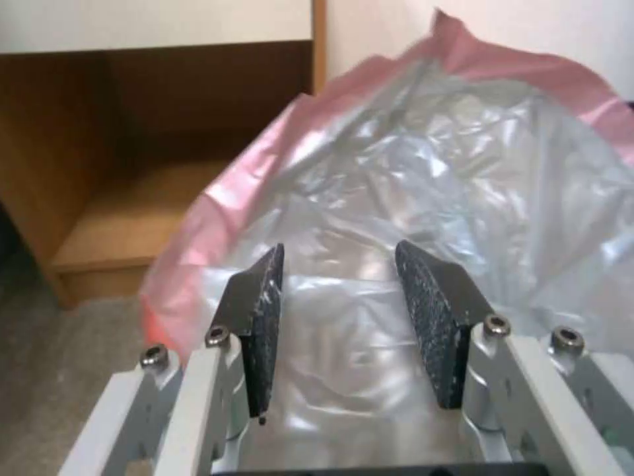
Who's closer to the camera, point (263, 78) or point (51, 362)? Point (51, 362), by the look of it.
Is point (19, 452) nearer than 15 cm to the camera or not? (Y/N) N
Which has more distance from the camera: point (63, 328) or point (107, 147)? Point (107, 147) sits farther back.
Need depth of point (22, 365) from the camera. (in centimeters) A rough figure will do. It's about 42 cm away.
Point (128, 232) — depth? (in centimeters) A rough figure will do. Depth: 50 cm.
